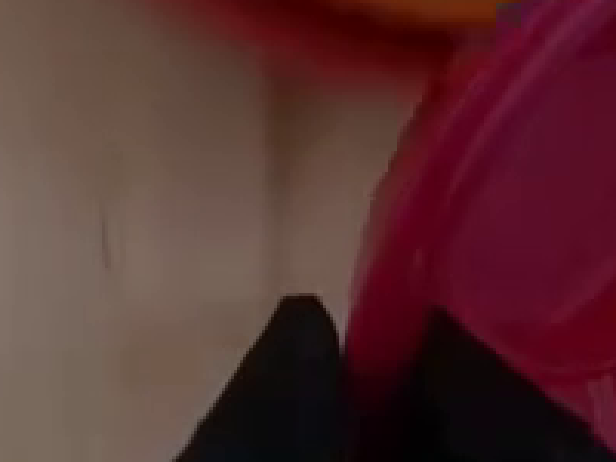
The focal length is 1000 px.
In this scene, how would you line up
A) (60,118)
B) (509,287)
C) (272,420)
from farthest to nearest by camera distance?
1. (60,118)
2. (509,287)
3. (272,420)

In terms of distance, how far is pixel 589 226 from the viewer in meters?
0.141

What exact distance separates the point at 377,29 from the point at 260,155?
8.8 centimetres

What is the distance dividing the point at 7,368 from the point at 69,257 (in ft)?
0.108

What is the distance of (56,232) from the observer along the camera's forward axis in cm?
27.2

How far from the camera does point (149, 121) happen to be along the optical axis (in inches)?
11.16

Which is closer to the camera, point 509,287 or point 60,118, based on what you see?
point 509,287

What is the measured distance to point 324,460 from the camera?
0.228 feet

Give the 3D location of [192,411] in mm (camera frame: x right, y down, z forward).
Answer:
(-32, 49, 278)

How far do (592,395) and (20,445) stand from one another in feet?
0.546

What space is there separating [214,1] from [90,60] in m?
0.092

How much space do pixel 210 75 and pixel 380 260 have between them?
20.7 centimetres

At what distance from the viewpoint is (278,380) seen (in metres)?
0.083

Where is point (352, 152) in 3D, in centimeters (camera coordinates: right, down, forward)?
(1.4, -2.4, 30.3)

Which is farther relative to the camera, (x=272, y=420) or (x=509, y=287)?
(x=509, y=287)

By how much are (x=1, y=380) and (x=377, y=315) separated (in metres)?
0.193

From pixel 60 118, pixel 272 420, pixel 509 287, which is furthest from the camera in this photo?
pixel 60 118

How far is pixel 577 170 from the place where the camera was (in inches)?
5.38

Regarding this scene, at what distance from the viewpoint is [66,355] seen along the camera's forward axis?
0.269m

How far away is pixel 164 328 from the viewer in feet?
0.914

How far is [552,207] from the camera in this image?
5.40 inches

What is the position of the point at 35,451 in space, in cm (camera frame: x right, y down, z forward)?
(-7.1, 5.7, 26.4)
